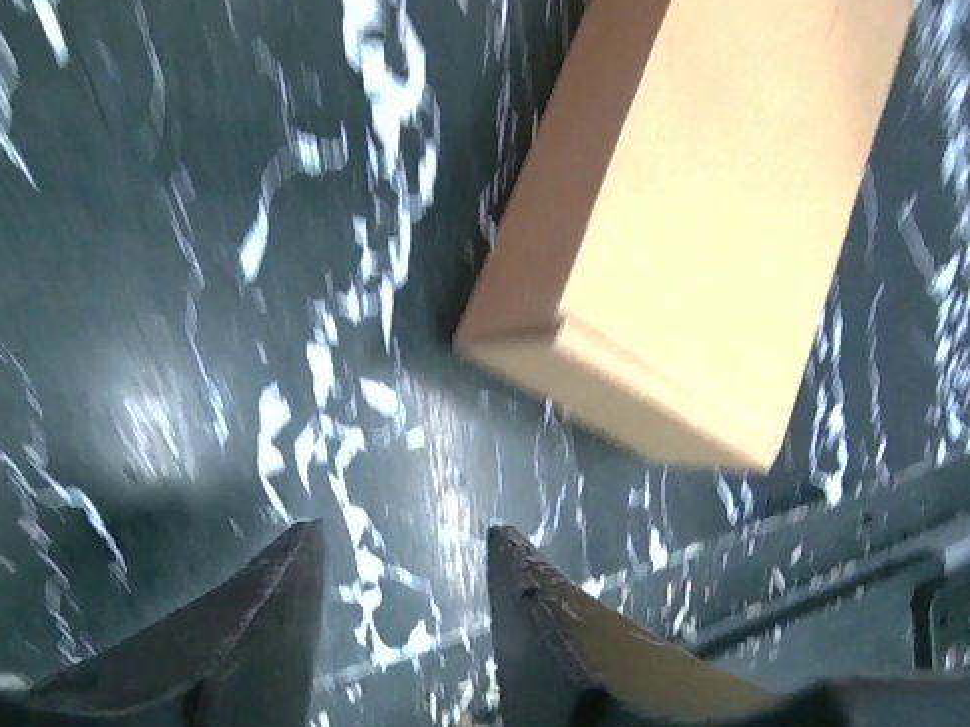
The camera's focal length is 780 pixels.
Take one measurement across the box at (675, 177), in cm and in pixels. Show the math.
Actual size ≈ 10.3 cm
Edges: (538, 136), (844, 229)
Size in the image = √((844 − 538)² + (229 − 136)²) = 320 px
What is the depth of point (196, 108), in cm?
19.9
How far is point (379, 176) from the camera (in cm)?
22.5
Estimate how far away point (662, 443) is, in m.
0.244
